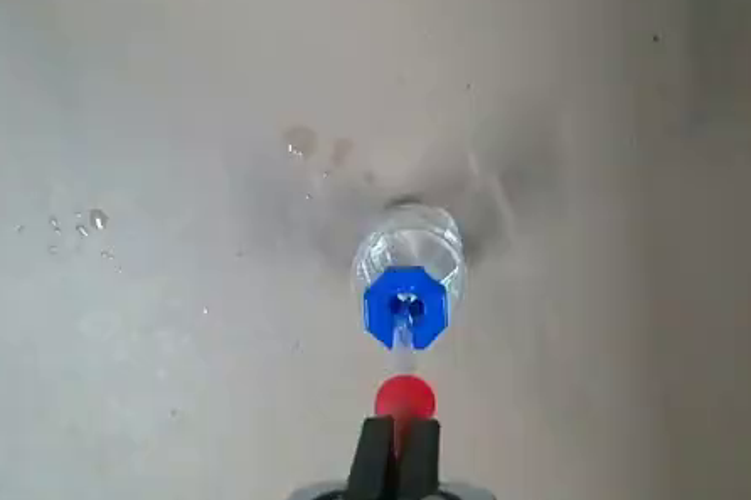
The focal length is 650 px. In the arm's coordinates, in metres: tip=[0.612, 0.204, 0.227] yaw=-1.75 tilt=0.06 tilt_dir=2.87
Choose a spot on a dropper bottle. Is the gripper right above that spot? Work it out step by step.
Dropper bottle: at (403, 280)
Where the gripper would land: (421, 304)
Gap right in the picture ≈ -0.008 m
Gap up in the picture ≈ 0.010 m
Picture right, in the arm's axes = (cos(yaw), sin(yaw)) = (cos(-1.75), sin(-1.75)) = (-0.178, -0.984)
Picture up, in the arm's axes = (-sin(yaw), cos(yaw)) = (0.984, -0.178)
Move = gap right × picture right + gap up × picture up = -0.008 × (-0.178, -0.984) + 0.010 × (0.984, -0.178) = (0.011, 0.006) m
Goal = tip + move = (0.612, 0.204) + (0.011, 0.006) = (0.623, 0.210) m
Distance to move = √(0.011² + 0.006²) = 0.013 m
Lined up (within 0.02 m)? 0.013 < 0.02, so yes
